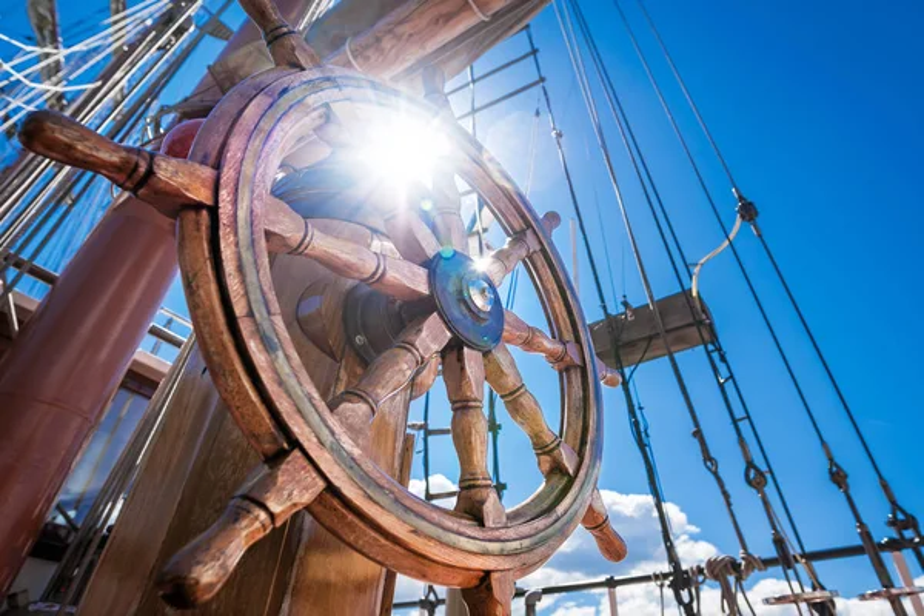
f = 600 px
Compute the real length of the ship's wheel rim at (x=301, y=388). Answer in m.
Approx. 0.79m
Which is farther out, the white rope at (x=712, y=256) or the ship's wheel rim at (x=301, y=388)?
The white rope
